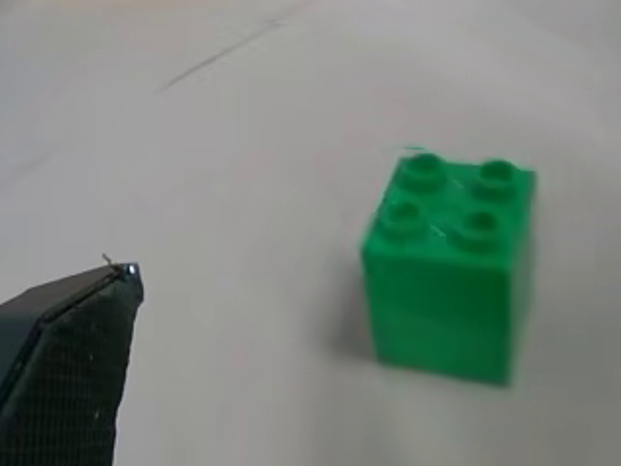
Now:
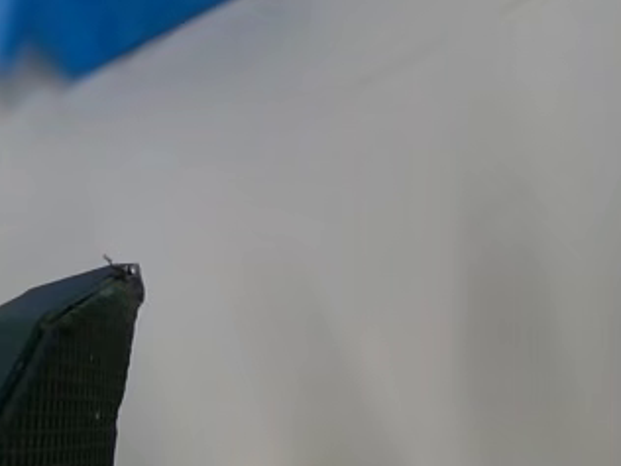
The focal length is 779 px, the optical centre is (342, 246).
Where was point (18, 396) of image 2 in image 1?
on the gripper
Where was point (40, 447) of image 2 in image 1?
on the gripper
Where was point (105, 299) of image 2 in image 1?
on the gripper
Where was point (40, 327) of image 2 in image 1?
on the gripper
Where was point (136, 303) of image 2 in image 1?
on the gripper
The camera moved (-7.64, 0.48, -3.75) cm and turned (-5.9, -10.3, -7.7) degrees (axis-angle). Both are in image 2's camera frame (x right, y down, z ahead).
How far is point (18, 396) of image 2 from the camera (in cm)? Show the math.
In image 1: it moves with the camera, so can't triangulate
Estimated depth ≈ 6.6 cm
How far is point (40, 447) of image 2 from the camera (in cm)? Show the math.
In image 1: it moves with the camera, so can't triangulate
Estimated depth ≈ 6.9 cm
